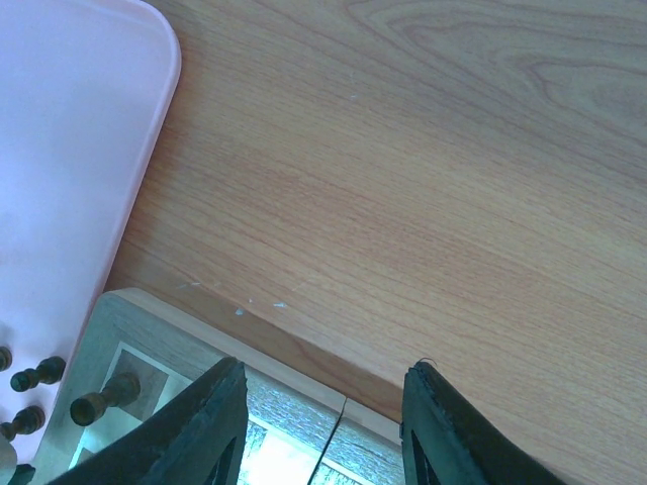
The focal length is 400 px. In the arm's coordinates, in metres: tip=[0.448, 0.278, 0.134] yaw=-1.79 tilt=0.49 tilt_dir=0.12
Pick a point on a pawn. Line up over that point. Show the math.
Pawn: at (27, 421)
Spot straight below the gripper: (368, 307)
Gap right in the image ≈ -0.204 m
Gap up in the image ≈ -0.074 m
Image right, in the arm's axes = (cos(yaw), sin(yaw)) = (cos(-1.79), sin(-1.79)) = (-0.217, -0.976)
Image up, in the arm's axes = (-sin(yaw), cos(yaw)) = (0.976, -0.217)
Move = gap right × image right + gap up × image up = -0.204 × (-0.217, -0.976) + (-0.074) × (0.976, -0.217) = (-0.028, 0.215) m
Target = tip + move = (0.448, 0.278) + (-0.028, 0.215) = (0.420, 0.493) m
Length of the move = √((-0.028)² + 0.215²) = 0.217 m
Lined up to begin with (within 0.02 m)? 0.217 ≥ 0.02, so no
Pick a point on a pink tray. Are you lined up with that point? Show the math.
Pink tray: at (91, 68)
Spot straight below the gripper: (368, 307)
Gap right in the image ≈ -0.165 m
Gap up in the image ≈ 0.139 m
Image right, in the arm's axes = (cos(yaw), sin(yaw)) = (cos(-1.79), sin(-1.79)) = (-0.217, -0.976)
Image up, in the arm's axes = (-sin(yaw), cos(yaw)) = (0.976, -0.217)
Move = gap right × image right + gap up × image up = -0.165 × (-0.217, -0.976) + 0.139 × (0.976, -0.217) = (0.171, 0.131) m
Target = tip + move = (0.448, 0.278) + (0.171, 0.131) = (0.619, 0.409) m
Length of the move = √(0.171² + 0.131²) = 0.215 m
Lined up (within 0.02 m)? 0.215 ≥ 0.02, so no
